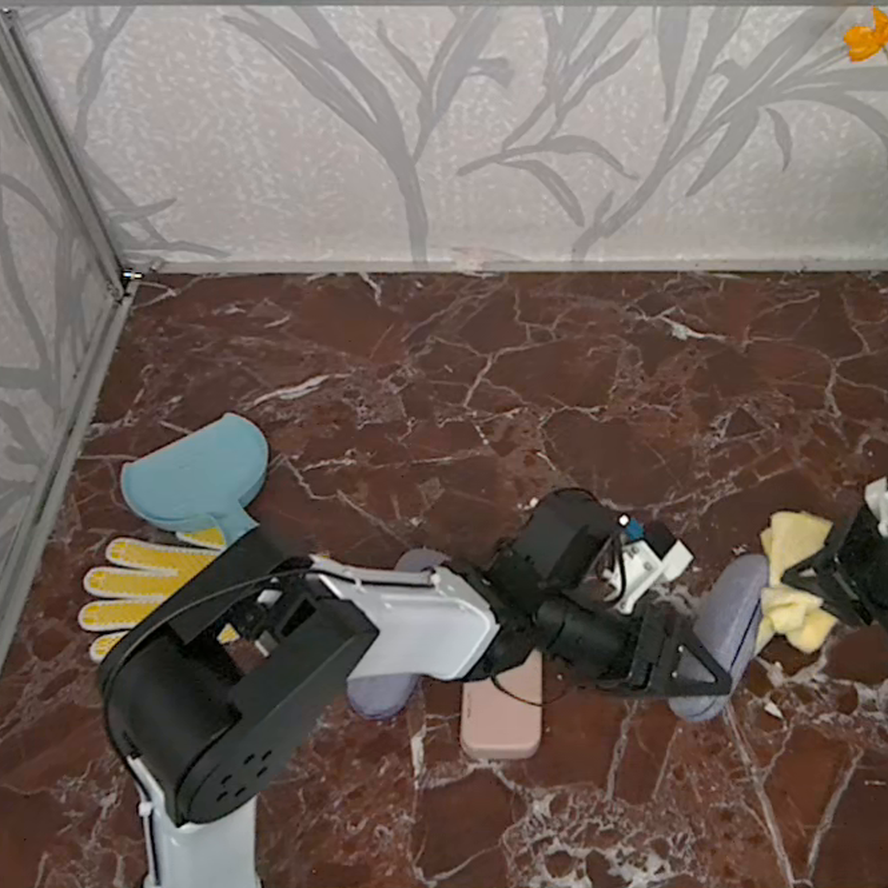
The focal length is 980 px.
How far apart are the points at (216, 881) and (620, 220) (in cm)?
84.8
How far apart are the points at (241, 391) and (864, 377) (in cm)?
71.6
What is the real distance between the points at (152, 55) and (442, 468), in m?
0.536
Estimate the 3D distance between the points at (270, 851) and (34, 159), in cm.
77.0
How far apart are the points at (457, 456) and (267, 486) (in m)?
0.201
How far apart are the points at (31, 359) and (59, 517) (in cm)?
19.5
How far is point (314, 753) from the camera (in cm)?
86.2
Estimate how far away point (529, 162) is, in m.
1.164
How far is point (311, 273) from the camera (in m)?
1.235
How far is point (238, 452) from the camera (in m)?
1.061
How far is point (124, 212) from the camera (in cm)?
120.0
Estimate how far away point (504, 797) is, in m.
0.836
